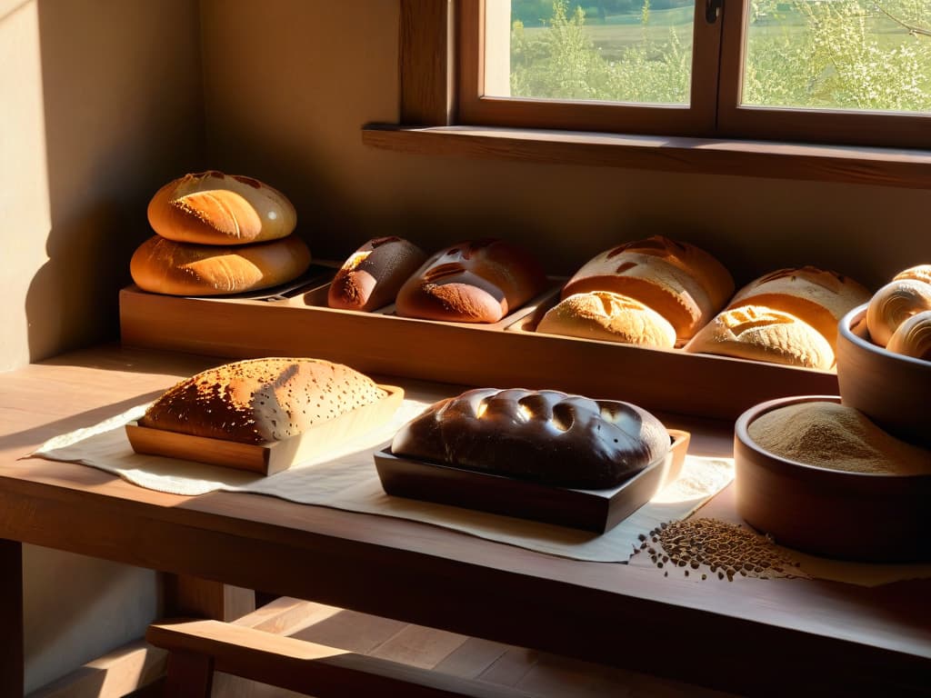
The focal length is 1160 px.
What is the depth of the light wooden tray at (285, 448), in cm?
164.0
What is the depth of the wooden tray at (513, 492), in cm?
145.7
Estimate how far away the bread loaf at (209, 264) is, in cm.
215.8
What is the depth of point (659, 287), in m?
1.986
